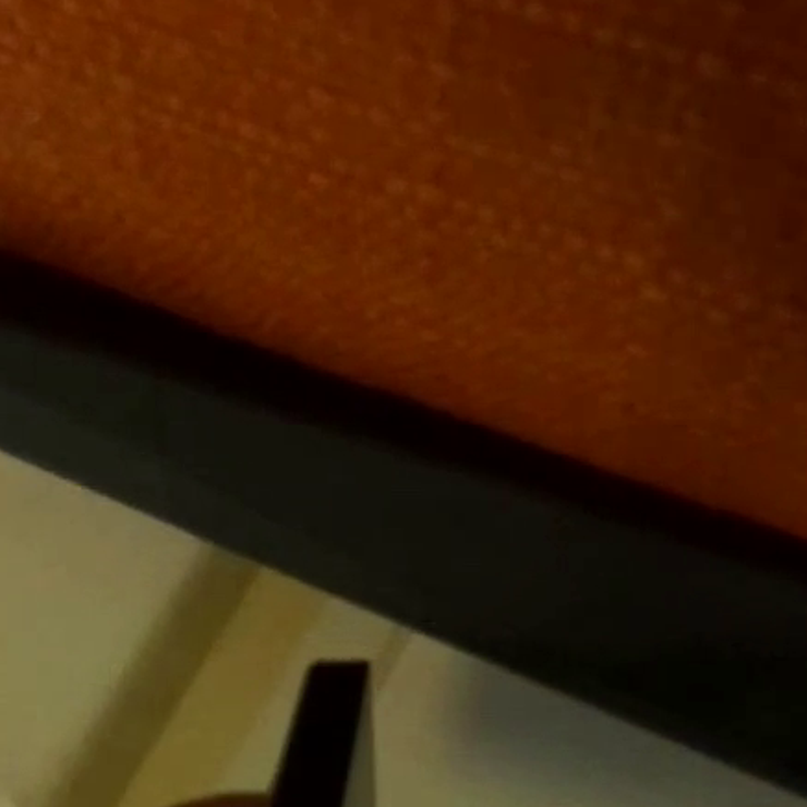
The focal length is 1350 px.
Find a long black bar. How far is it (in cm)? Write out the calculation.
Pixel: (407, 512)
Opposite edges: (366, 607), (448, 417)
Size in the image = sqrt((448 - 366)^2 + (607 - 417)^2) = 207 px
Real size ≈ 2.5 cm
Distance = focal length * real size / size in the image = 1350 * 2.5 / 207 = 16.3 cm
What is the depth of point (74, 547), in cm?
21.6
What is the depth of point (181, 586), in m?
0.211
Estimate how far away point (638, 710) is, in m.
0.157
